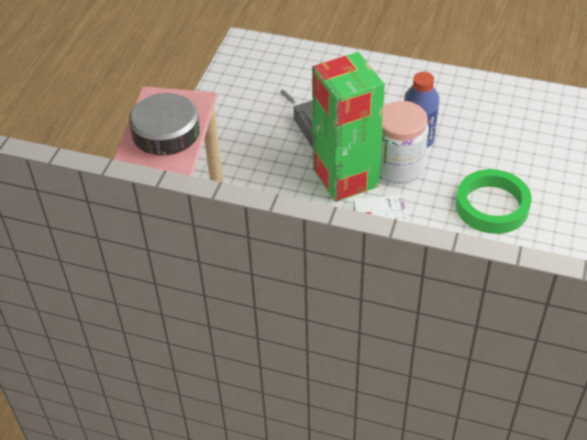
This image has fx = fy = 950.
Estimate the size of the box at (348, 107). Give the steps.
Real span ≈ 20.6 cm
Edge pixels: (348, 54), (348, 197)
Apparent span = 197 - 54 = 143 px
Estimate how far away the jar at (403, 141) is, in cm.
133.9
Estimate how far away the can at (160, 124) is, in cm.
114.6
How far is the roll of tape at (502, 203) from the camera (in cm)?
127.9
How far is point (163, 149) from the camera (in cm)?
114.1
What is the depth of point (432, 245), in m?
0.702
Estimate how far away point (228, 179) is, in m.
1.372
